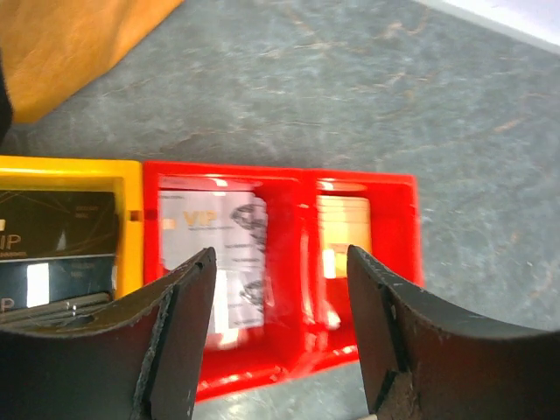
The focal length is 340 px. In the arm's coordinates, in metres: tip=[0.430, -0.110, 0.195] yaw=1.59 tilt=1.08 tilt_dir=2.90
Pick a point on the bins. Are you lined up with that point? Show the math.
Bins: at (280, 254)
Going straight down, the gripper lands at: (194, 260)
Gap right in the picture ≈ 0.061 m
Gap up in the picture ≈ 0.006 m
Picture right, in the arm's axes = (cos(yaw), sin(yaw)) = (cos(1.59), sin(1.59)) = (-0.019, 1.000)
Picture up, in the arm's axes = (-sin(yaw), cos(yaw)) = (-1.000, -0.019)
Move = gap right · picture right + gap up · picture up = 0.061 · (-0.019, 1.000) + 0.006 · (-1.000, -0.019) = (-0.007, 0.061) m
New position = tip + move = (0.430, -0.110) + (-0.007, 0.061) = (0.423, -0.049) m
Length of the move = √((-0.007)² + 0.061²) = 0.061 m
Lined up (within 0.02 m)? 0.061 ≥ 0.02, so no
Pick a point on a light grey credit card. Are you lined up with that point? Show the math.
Light grey credit card: at (229, 229)
Going straight down, the gripper lands at: (194, 260)
Gap right in the picture ≈ 0.025 m
Gap up in the picture ≈ 0.028 m
Picture right, in the arm's axes = (cos(yaw), sin(yaw)) = (cos(1.59), sin(1.59)) = (-0.019, 1.000)
Picture up, in the arm's axes = (-sin(yaw), cos(yaw)) = (-1.000, -0.019)
Move = gap right · picture right + gap up · picture up = 0.025 · (-0.019, 1.000) + 0.028 · (-1.000, -0.019) = (-0.028, 0.024) m
New position = tip + move = (0.430, -0.110) + (-0.028, 0.024) = (0.402, -0.086) m
Length of the move = √((-0.028)² + 0.024²) = 0.037 m
Lined up (within 0.02 m)? 0.037 ≥ 0.02, so no
